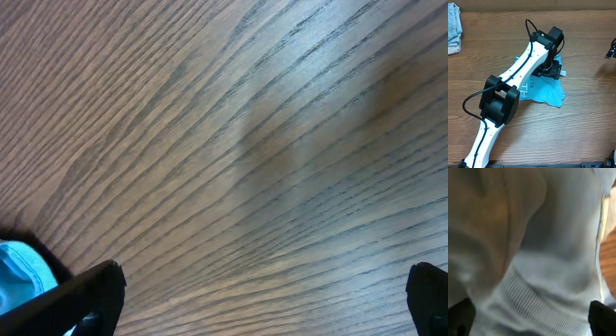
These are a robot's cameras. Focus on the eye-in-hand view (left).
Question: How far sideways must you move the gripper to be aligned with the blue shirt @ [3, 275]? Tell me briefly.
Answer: Around 8.3 inches to the left.

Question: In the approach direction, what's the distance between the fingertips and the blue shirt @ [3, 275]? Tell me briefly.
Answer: 4.3 inches in the pointing direction.

